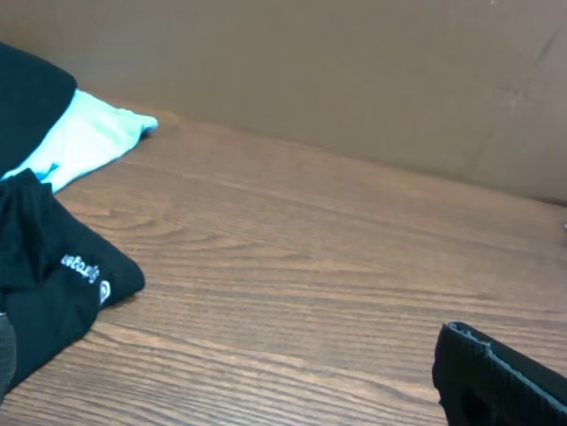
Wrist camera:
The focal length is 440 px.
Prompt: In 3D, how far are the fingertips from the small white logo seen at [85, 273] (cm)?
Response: 22.2 cm

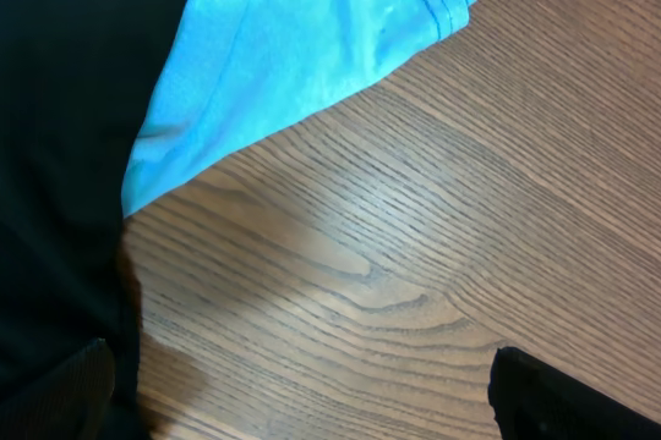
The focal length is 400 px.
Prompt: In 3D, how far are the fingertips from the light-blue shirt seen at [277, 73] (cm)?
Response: 15.3 cm

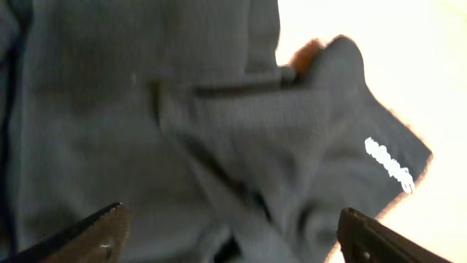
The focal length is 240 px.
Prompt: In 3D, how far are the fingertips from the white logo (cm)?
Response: 18.5 cm

